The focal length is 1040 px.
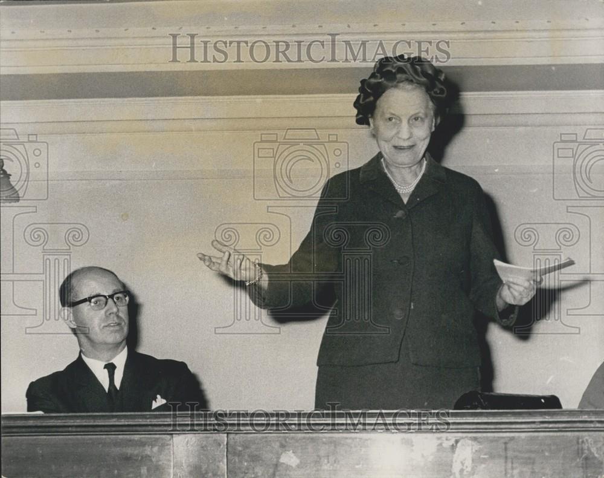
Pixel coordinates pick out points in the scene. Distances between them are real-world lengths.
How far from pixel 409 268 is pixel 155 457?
1448mm

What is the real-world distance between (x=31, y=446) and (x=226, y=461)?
77 cm

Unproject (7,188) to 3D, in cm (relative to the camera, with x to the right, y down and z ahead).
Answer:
(-141, -24, 500)

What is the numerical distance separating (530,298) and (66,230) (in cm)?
223

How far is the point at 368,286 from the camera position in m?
4.74

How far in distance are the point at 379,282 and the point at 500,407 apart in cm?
80

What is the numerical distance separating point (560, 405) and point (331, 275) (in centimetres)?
116

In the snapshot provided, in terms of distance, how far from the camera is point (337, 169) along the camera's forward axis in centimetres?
499

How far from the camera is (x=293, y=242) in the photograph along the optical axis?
16.3 ft

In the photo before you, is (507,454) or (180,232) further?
(180,232)

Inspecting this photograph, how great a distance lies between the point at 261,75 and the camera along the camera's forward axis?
4.84m

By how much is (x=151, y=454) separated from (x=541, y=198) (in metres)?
2.23

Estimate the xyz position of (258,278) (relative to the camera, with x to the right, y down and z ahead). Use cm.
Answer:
(-19, 17, 459)

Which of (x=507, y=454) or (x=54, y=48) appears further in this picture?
(x=54, y=48)

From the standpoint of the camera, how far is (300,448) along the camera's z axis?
13.2 ft

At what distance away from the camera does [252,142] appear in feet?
16.6

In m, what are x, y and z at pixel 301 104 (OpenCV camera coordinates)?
(0.00, -0.65, 5.04)

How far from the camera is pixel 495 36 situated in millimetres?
4734

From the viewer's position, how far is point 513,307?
456 cm

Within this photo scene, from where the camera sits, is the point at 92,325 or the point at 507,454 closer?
the point at 507,454

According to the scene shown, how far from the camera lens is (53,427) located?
13.4 ft
